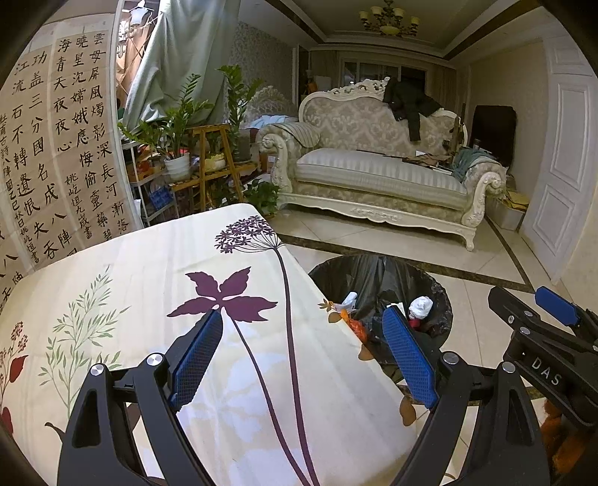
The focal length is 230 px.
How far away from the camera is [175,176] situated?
1088 millimetres

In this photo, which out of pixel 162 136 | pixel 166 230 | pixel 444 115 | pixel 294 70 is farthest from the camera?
pixel 294 70

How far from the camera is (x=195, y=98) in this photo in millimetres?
1143

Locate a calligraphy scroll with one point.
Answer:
(49, 149)

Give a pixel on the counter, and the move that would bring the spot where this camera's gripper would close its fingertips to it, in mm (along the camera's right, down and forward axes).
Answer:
[150,280], offset (-233, 11, 164)

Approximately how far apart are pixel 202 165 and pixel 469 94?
509.1 centimetres

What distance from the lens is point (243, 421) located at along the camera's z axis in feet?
0.505

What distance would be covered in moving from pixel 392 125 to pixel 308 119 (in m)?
0.814

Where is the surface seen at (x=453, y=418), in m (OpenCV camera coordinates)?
(0.044, 0.048, 0.042)

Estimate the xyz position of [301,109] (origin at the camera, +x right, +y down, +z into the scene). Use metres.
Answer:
(-0.008, -1.461, 2.038)

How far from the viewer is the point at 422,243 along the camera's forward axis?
1510 millimetres

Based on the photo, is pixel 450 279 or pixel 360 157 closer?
pixel 450 279

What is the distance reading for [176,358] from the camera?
7.0cm

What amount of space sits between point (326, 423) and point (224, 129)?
1325mm

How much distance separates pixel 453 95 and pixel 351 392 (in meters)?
5.851

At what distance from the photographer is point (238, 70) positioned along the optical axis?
1058 millimetres

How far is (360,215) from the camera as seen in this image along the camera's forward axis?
1633 millimetres

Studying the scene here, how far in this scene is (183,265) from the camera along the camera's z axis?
12.86 inches

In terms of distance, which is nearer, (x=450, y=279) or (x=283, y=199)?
(x=450, y=279)
